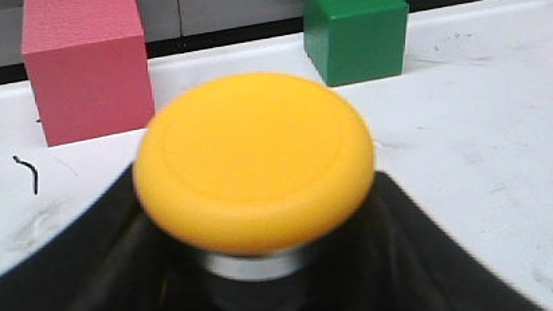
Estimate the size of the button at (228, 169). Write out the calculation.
Physical size ≈ 3.8 cm
Opposite edges: (138, 192), (369, 135)
Apparent size = √((369 - 138)² + (192 - 135)²) = 238 px
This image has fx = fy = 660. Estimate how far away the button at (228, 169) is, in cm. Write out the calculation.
Distance from the camera = focal length · physical size / apparent size = 660 · 3.8 / 238 = 10.5 cm
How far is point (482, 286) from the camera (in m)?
0.081
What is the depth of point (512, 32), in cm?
44.1
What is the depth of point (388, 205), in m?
0.100
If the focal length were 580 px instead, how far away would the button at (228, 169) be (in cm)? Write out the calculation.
Distance from the camera = focal length · physical size / apparent size = 580 · 3.8 / 238 = 9.3 cm
